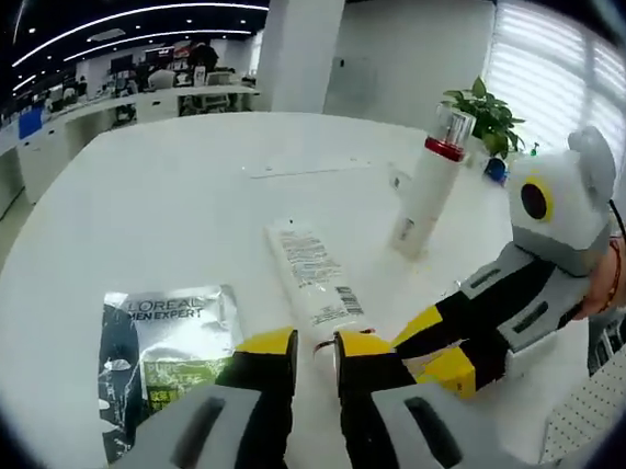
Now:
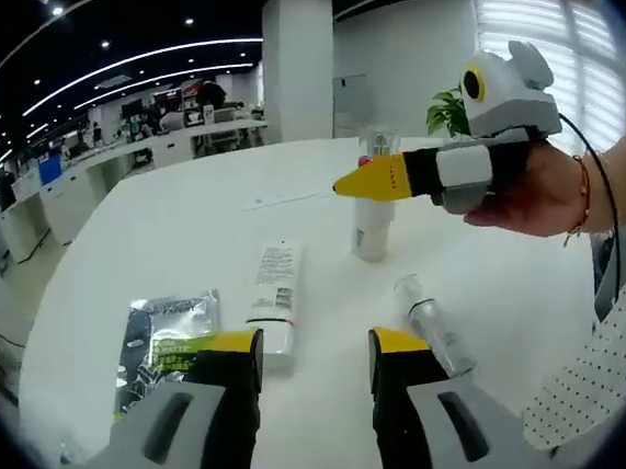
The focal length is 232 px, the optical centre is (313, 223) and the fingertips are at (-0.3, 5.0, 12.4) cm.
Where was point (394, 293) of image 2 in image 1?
[439, 295]
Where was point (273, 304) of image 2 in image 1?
[344, 311]
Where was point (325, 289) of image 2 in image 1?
[369, 289]
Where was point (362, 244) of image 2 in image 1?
[407, 237]
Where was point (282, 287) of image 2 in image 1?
[340, 286]
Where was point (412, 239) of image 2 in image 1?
[453, 234]
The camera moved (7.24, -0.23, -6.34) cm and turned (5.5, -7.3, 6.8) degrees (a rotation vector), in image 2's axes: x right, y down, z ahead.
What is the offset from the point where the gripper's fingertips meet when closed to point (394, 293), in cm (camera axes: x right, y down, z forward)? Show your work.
Match in image 1: (439, 295)
Lens distortion: too large to triangulate
Depth ≈ 24.4 cm
Right of the camera ≈ 9.2 cm
Down from the camera ≈ 7.9 cm
Offset = (right, down, depth) − fingertips = (9.2, 7.9, 24.4) − (-0.3, 5.0, 12.4) = (9.5, 2.9, 12.0) cm
Between the fingers? no
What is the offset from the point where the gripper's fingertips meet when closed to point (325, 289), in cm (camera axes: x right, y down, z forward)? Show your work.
Match in image 1: (369, 289)
Lens distortion: small
Without the rotation = (369, 289) rotated by (-5.5, 7.3, -6.8) degrees = (413, 308)
Disparity in x = 413 − 325 = 88 px
Pixels from centre = 413 − 313 = 100 px
Depth = (focal length × move right − pixels from centre × move ahead) / disparity = (232 × 7.24 − 100 × (-6.34)) / 88 = (1679.68 − (-634)) / 88 = 2313.68 / 88 = 26.3 cm
Right of the camera ≈ 1.4 cm
Down from the camera ≈ 7.8 cm
Offset = (right, down, depth) − fingertips = (1.4, 7.8, 26.3) − (-0.3, 5.0, 12.4) = (1.7, 2.8, 13.9) cm
Between the fingers? no
